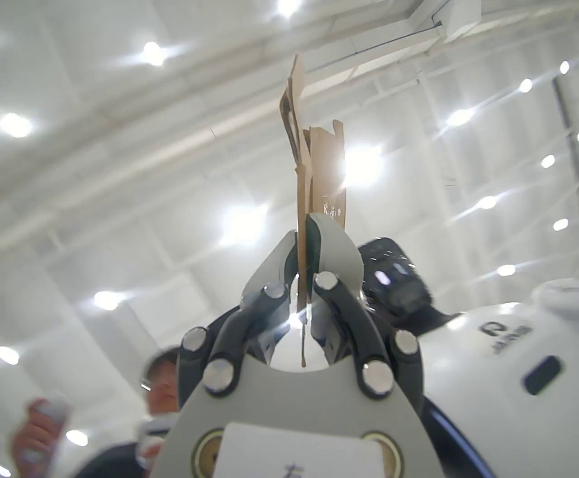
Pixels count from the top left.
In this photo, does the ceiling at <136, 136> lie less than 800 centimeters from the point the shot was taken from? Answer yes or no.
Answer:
yes
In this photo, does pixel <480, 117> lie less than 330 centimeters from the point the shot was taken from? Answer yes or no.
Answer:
no
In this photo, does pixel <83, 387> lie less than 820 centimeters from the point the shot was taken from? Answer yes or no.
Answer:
yes
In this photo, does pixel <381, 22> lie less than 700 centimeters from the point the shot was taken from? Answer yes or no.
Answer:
yes
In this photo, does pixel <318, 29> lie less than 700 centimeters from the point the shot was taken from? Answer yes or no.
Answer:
yes
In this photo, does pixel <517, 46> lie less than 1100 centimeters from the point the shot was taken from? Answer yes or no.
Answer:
yes
